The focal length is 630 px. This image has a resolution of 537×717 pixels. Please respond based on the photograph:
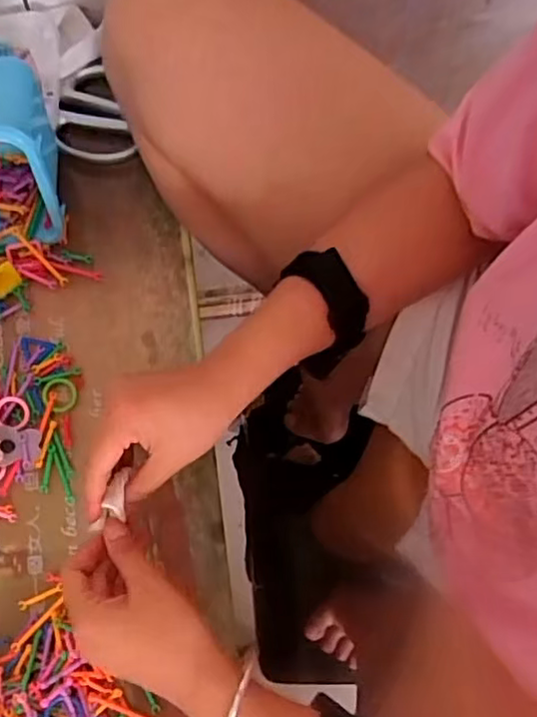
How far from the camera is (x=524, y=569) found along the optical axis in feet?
1.222

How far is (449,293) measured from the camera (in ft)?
1.568

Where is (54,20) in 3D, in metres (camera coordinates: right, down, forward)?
(-0.201, -0.304, 0.615)

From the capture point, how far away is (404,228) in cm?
44.2

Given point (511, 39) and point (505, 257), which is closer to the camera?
point (505, 257)

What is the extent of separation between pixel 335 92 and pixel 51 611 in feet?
1.432

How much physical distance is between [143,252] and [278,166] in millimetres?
157

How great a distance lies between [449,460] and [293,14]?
32.0 centimetres

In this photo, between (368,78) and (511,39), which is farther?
(511,39)

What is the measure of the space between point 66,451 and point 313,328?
235 mm

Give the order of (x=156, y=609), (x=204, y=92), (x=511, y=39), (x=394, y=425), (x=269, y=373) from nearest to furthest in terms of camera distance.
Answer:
(x=156, y=609)
(x=269, y=373)
(x=204, y=92)
(x=394, y=425)
(x=511, y=39)

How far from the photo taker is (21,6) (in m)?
0.613

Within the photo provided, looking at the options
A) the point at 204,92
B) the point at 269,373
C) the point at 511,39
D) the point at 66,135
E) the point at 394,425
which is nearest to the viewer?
the point at 269,373

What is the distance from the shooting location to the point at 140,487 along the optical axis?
405 mm

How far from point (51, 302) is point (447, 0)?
1.603 ft

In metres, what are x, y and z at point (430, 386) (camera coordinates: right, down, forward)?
(0.118, 0.026, 0.501)

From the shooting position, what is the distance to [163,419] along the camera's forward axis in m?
0.390

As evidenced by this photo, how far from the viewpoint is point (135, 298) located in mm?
561

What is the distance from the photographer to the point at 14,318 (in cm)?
54.5

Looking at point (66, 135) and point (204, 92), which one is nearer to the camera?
point (204, 92)

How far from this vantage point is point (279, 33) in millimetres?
477

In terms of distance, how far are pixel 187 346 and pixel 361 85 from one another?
227 mm

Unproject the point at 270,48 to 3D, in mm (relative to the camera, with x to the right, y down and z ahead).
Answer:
(-3, -205, 475)
